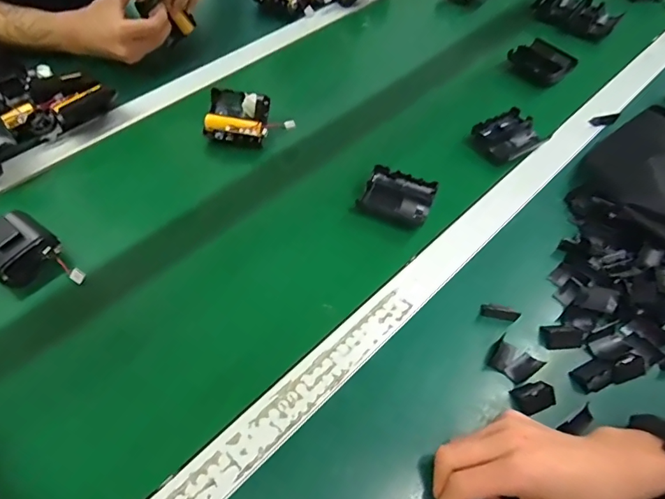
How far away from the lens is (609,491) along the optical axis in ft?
1.02

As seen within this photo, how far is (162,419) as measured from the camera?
0.47m

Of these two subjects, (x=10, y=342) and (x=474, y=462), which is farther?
(x=10, y=342)

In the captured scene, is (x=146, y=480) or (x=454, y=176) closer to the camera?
(x=146, y=480)

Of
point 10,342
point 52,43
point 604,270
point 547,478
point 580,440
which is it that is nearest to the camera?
point 547,478

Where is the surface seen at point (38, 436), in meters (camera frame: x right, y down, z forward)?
(-0.292, 0.186, 0.406)

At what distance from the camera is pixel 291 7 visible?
0.74 m

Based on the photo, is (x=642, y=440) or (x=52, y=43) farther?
(x=52, y=43)

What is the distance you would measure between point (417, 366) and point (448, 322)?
0.08m

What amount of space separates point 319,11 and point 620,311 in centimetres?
64.0

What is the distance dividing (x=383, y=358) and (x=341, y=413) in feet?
0.35

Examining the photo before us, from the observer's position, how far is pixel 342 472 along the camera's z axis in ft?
2.09

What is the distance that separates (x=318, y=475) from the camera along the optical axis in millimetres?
629

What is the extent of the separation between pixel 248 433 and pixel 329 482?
33.3cm

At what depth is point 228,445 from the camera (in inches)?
13.91

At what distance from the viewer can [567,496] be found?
0.30m

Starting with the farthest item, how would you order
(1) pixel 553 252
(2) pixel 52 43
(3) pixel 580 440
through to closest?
(2) pixel 52 43
(1) pixel 553 252
(3) pixel 580 440

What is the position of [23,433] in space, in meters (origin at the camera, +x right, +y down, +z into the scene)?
(-0.303, 0.181, 0.400)

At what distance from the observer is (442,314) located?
24.39 inches

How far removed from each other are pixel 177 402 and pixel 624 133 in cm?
62.8

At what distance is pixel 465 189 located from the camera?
28.13 inches

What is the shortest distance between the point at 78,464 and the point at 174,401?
111 millimetres

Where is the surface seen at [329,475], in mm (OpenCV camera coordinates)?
(-4, 334, 631)
